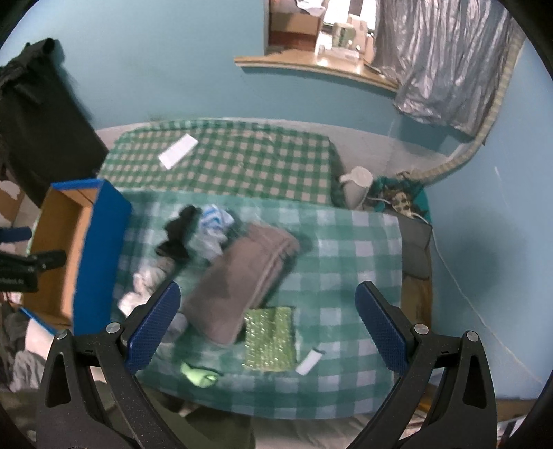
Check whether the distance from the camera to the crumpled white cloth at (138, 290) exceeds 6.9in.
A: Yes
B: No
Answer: A
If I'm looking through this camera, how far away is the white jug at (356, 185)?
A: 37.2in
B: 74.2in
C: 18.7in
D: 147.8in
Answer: A
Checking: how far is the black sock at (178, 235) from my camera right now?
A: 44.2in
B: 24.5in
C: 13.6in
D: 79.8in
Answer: C
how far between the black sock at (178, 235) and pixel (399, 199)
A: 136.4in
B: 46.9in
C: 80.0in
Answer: B
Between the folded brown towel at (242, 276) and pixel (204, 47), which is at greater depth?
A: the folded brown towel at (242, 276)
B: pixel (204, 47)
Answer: B
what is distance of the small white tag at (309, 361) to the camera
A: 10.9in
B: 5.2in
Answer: A
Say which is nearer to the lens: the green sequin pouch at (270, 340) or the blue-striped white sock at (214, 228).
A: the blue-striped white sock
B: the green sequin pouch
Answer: B
